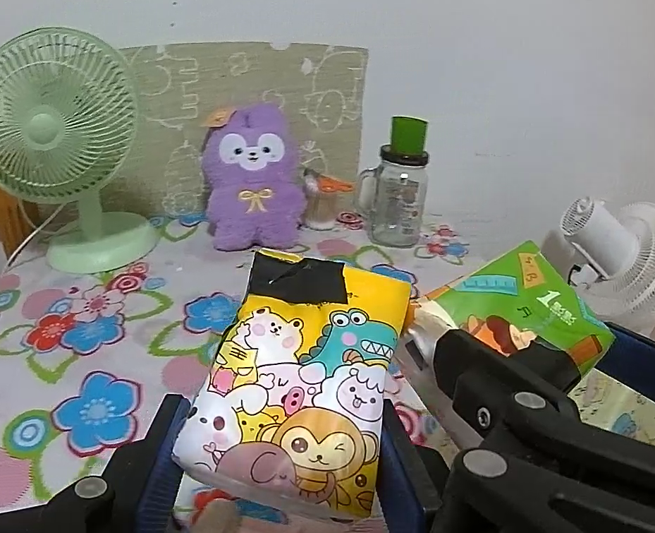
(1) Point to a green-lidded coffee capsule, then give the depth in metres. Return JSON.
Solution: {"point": null, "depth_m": null}
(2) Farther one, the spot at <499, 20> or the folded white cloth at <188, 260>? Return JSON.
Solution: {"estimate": null}
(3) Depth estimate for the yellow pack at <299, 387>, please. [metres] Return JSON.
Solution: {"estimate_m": 0.105}
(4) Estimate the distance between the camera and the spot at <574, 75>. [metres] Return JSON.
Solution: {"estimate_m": 0.709}
